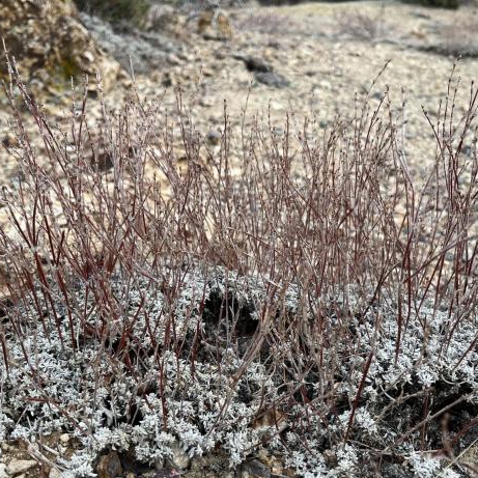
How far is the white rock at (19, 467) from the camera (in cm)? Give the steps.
Endpoints: (6, 469), (37, 462)
Actual span ≈ 2.2 cm
Apparent span = √((37 − 6)² + (469 − 462)²) = 32 px
Focal length ≈ 660 px
Distance from the camera = focal length × actual span ÷ apparent span = 660 × 2.2 ÷ 32 = 45.4 cm
